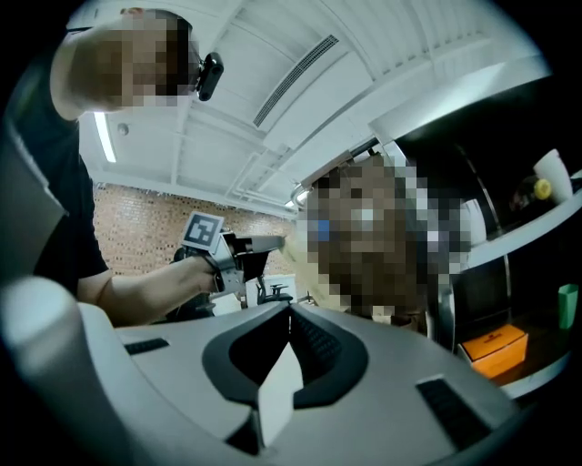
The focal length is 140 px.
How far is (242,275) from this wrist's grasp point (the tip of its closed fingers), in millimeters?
151

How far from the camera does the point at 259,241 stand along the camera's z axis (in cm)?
25.3

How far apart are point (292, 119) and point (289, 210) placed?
2675 mm

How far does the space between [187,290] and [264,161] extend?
243.9 cm

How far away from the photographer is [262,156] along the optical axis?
6.296 feet

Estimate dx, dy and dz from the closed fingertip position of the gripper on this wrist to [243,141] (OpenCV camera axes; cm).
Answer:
(-72.5, -140.4, 168.9)

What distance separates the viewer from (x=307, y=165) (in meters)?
2.375

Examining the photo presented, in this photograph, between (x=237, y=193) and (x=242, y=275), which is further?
(x=237, y=193)

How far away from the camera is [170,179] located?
2.106 m

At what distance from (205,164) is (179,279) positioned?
2.631 m

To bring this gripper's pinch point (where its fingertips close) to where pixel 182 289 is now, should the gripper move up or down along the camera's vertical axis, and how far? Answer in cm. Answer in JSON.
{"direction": "down", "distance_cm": 4.1}

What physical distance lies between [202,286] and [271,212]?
3.412 metres

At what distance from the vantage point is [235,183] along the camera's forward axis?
8.245 ft

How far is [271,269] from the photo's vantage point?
10.840ft

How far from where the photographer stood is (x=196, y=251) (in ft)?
0.676

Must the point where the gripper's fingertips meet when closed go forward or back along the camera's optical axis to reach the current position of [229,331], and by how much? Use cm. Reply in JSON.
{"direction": "back", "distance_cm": 6.0}

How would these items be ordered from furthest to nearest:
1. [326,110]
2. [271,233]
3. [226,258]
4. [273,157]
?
[271,233]
[273,157]
[326,110]
[226,258]

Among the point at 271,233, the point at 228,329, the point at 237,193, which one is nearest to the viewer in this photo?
the point at 228,329

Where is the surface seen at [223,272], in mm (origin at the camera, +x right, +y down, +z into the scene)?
(-114, 69, 210)

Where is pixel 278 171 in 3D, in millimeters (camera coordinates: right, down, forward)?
(-234, -1064, 2331)

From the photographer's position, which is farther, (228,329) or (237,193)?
(237,193)

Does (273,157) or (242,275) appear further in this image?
(273,157)

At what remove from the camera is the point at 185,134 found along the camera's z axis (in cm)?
140.1

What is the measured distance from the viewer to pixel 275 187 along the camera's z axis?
3.020 meters

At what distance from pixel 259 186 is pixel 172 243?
201.0 centimetres

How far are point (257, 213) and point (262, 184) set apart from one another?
3.222ft

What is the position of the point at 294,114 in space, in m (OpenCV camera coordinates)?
(0.026, -1.302, 1.259)
